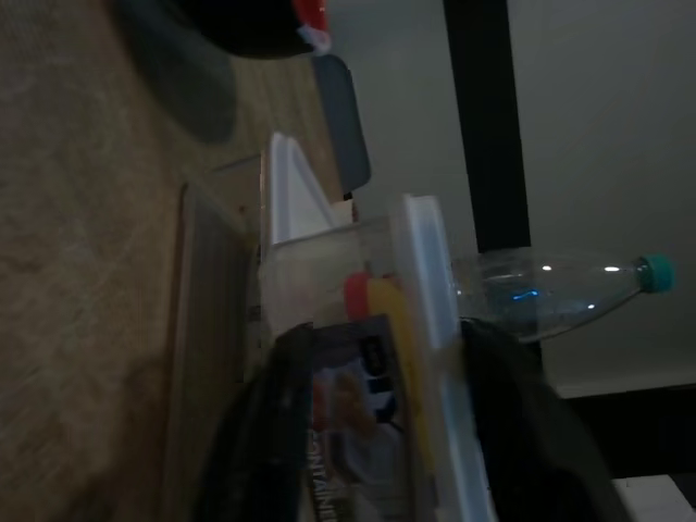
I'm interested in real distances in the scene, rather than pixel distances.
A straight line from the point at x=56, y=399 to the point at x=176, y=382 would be 4.8 centimeters long.
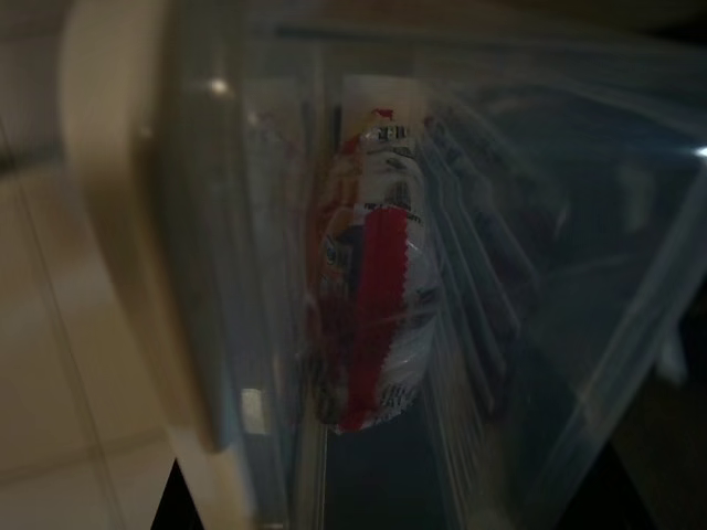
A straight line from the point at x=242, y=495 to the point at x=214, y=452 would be 4.0 centimeters long.
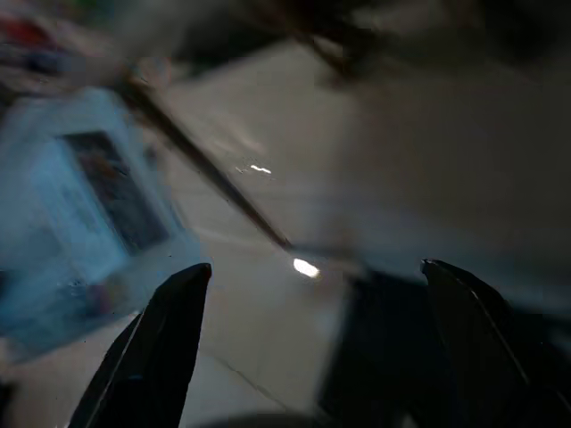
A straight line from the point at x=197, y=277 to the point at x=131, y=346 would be 2.8 centimeters long.
